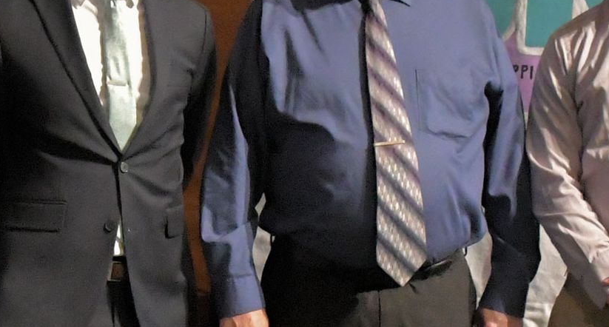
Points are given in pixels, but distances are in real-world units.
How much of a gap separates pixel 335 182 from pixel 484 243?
146 cm

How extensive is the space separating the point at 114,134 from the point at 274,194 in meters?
0.34

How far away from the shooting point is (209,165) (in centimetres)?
227

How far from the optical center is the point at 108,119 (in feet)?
7.05

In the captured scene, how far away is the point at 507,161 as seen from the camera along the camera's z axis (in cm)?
238

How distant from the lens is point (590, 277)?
2.38 meters

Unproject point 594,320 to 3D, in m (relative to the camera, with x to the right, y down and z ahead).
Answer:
(0.57, 0.31, 2.44)

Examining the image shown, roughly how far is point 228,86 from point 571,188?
70 cm

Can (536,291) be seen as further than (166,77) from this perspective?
Yes

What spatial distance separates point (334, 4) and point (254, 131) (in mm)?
292

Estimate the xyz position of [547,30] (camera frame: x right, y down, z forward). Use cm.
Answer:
(69, -39, 348)

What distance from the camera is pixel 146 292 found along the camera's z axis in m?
2.19

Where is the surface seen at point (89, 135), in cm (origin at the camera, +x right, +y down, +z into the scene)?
(-39, -5, 213)

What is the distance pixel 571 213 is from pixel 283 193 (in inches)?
22.4

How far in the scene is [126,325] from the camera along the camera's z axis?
2196 mm

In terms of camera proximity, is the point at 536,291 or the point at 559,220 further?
the point at 536,291

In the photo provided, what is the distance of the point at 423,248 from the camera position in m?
2.21

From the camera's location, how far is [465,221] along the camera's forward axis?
2.28m

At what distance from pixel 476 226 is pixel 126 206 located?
68cm

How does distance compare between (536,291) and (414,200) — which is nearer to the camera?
(414,200)

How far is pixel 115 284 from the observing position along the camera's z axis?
7.19ft
